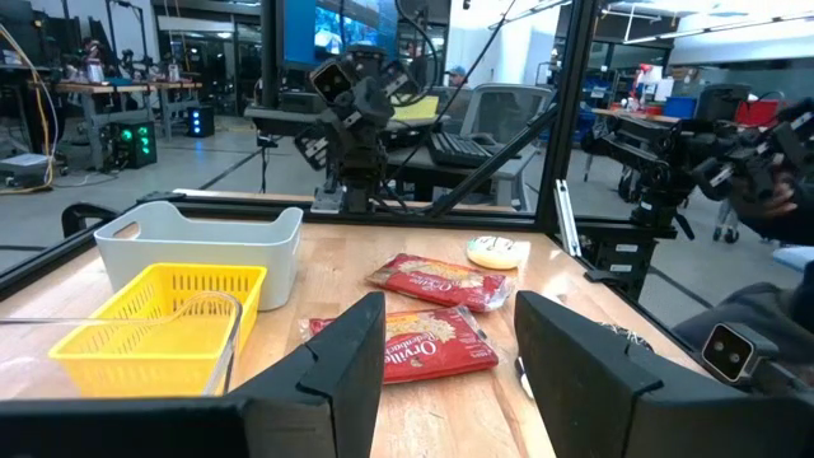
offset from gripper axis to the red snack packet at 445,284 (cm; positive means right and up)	[3.2, -17.7]
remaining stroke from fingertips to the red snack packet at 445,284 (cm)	36.2
